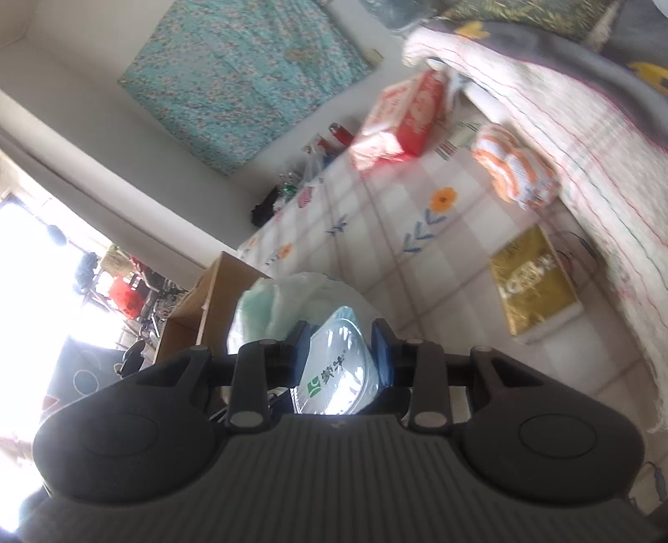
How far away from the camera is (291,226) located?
0.652m

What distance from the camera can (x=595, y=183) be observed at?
0.166m

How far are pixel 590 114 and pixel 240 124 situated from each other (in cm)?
197.9

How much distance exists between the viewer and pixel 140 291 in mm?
2027

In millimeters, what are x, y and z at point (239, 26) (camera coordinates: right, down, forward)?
(-577, -1332, 1390)

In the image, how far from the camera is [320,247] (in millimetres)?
520

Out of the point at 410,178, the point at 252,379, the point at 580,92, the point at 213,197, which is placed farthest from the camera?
the point at 213,197

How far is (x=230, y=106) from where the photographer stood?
1733 mm

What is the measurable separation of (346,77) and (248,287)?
5.304ft

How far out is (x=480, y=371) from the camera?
2.93 inches

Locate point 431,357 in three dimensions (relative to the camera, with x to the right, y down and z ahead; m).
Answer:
(0.027, 0.029, 0.085)

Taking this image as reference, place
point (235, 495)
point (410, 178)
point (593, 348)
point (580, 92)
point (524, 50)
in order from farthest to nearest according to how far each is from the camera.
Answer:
point (410, 178) → point (524, 50) → point (580, 92) → point (593, 348) → point (235, 495)

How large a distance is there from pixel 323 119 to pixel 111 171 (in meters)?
1.323

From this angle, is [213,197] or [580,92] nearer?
[580,92]

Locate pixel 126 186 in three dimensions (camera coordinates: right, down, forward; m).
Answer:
(-1.203, -0.396, 1.453)

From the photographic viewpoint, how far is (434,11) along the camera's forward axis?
3.963 feet

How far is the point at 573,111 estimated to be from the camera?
7.38 inches

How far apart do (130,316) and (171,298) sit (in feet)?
1.360

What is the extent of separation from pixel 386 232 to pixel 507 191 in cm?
18.5

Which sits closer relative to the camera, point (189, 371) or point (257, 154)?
point (189, 371)

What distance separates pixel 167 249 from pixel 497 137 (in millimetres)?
1935

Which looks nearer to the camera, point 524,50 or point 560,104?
point 560,104

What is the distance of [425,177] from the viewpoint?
0.402 m
